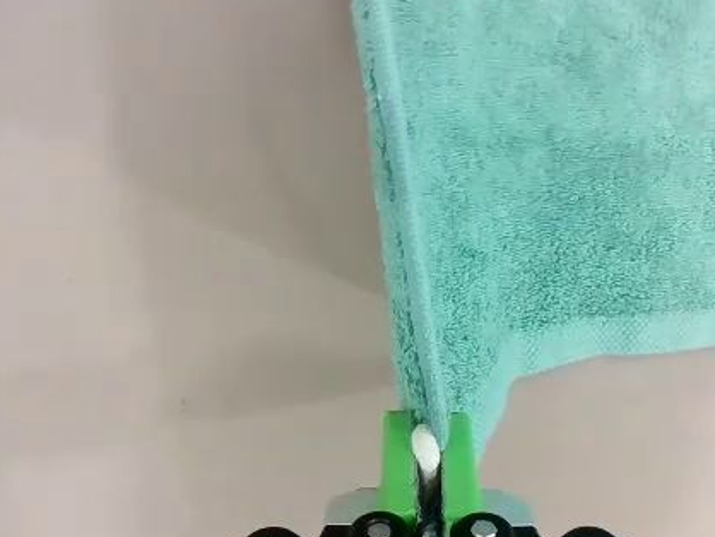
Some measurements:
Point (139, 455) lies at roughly 24.6 centimeters from the camera.
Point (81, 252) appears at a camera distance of 21.4 centimeters.
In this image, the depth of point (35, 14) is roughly 18.3 centimeters.
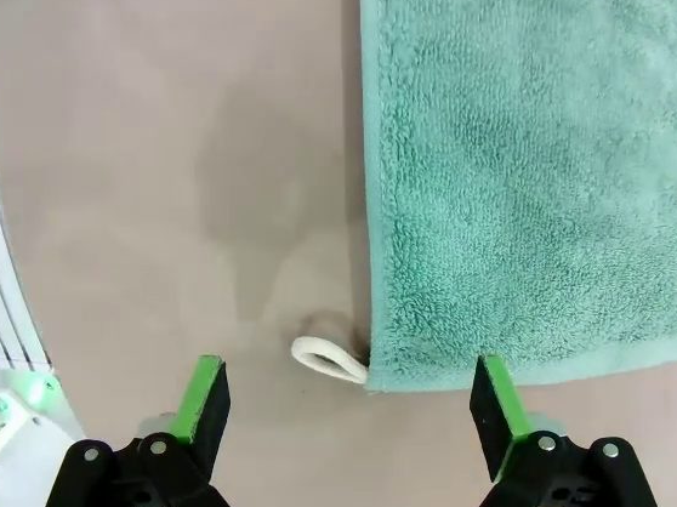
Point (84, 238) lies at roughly 14.9 centimeters from the camera.
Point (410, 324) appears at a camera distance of 16.2 centimeters.
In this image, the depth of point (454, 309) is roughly 16.0 centimeters.
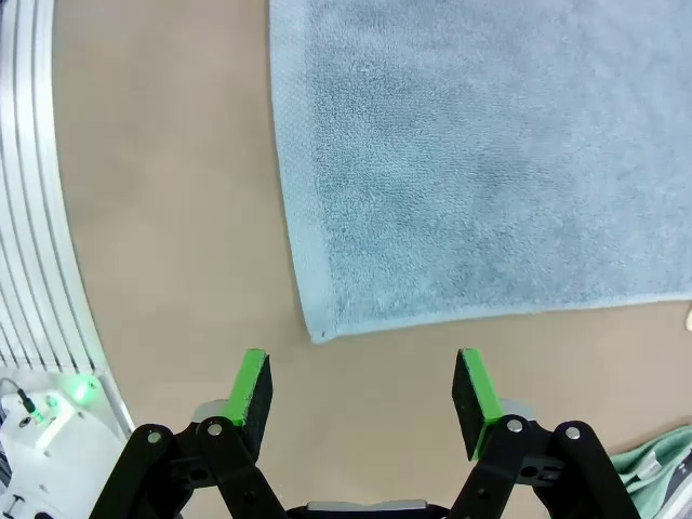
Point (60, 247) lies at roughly 33.6 centimeters from the camera.
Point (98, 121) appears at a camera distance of 17.3 centimeters.
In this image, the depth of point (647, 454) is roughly 29.7 centimeters.
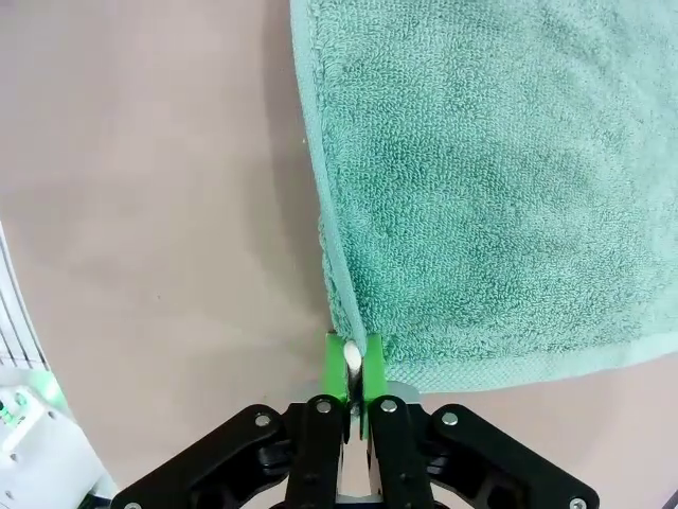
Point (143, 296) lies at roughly 14.5 centimeters from the camera.
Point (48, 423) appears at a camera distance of 31.6 centimeters.
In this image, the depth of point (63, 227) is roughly 13.2 centimeters.
